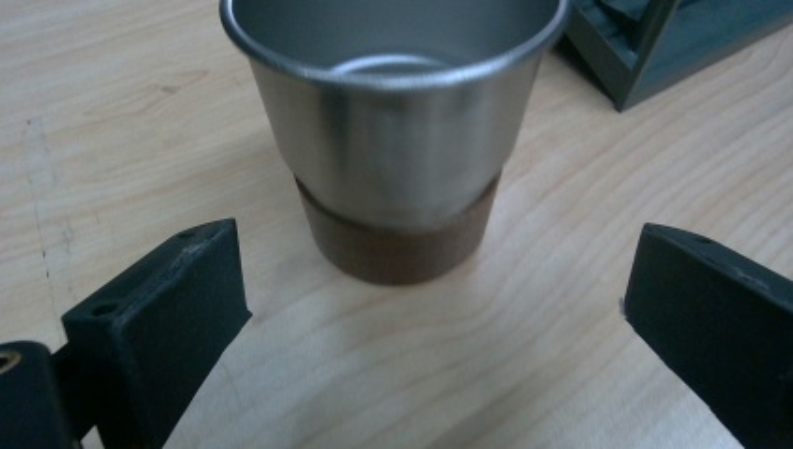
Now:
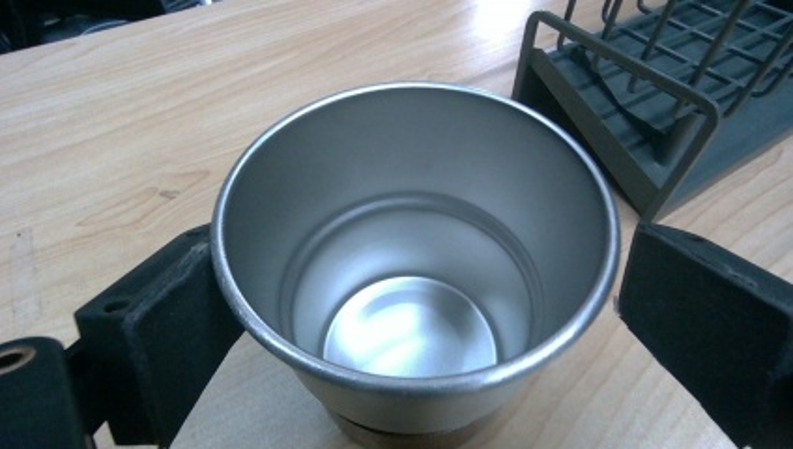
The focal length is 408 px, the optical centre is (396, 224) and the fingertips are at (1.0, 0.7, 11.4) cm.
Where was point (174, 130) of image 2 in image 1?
[173, 37]
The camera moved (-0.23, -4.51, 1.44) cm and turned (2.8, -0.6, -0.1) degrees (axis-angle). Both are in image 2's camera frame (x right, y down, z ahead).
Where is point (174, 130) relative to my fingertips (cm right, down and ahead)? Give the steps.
Match in image 1: (173, 37)
Lens distortion: small
Corrected for the turn = (173, 37) rotated by (-2.8, 0.6, 0.1) degrees = (183, 61)
Disparity in y = 61 - 130 = -69 px
Pixels from centre = 61 - 224 = -163 px
Depth = (focal length · move down - pixels from centre · move ahead) / disparity = (408 · (-4.51) - (-163) · 1.44) / (-69) = (-1840.08 - (-234.72)) / (-69) = -1605.36 / (-69) = 23.3 cm
Right of the camera ≈ -12.8 cm
Down from the camera ≈ -5.5 cm
Offset = (right, down, depth) - fingertips = (-12.8, -5.5, 23.3) - (1.0, 0.7, 11.4) = (-13.8, -6.2, 11.9) cm
Between the fingers? no
